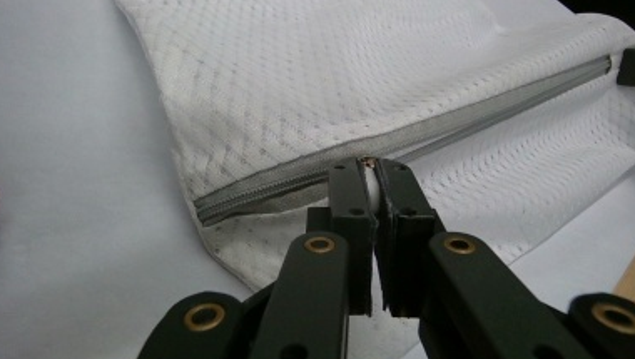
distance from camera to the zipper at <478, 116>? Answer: 6.5 in
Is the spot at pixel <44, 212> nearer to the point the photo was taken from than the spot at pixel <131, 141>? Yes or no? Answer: yes
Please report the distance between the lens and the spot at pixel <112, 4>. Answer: 6.4 in
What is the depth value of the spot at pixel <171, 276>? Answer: 4.3 in
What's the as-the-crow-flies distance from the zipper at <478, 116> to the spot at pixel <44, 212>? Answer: 6.6 in
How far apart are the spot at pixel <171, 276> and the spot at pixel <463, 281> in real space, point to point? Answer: 3.3 in
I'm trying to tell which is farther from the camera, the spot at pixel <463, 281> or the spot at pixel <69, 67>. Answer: the spot at pixel <69, 67>
